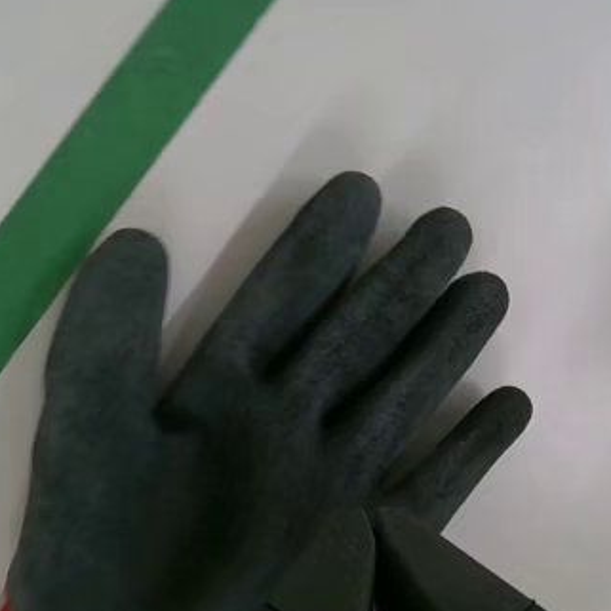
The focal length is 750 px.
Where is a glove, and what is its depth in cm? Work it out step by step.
Location: (227, 450)
Endpoints: (21, 531), (450, 280)
Size in pixels = sqrt((450 - 21)**2 + (531 - 280)**2) = 497 px
Physical size ~ 14.8 cm
Distance = focal length * physical size / size in pixels = 750 * 14.8 / 497 = 22.3 cm
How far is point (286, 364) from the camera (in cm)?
22.1
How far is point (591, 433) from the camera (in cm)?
26.5
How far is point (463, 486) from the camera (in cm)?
23.2
